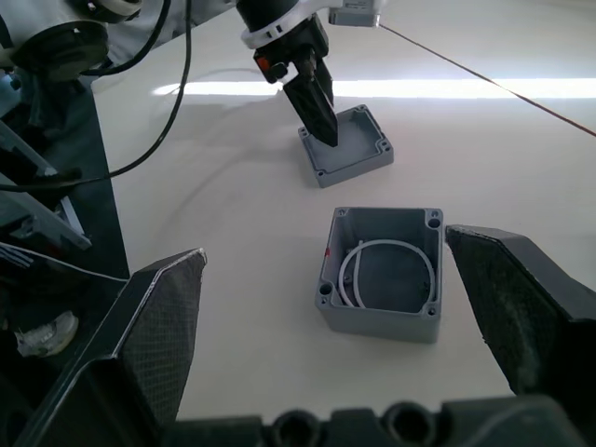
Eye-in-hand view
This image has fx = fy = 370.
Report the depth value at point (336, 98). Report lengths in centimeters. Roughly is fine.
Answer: approx. 38 centimeters
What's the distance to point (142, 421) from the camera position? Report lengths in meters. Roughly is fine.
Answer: approx. 0.07 meters
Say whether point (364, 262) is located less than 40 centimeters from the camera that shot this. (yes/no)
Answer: yes
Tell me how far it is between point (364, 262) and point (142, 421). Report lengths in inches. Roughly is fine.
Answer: approx. 8 inches
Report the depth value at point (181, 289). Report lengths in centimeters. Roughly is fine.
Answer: approx. 9 centimeters
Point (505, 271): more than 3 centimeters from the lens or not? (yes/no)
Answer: yes
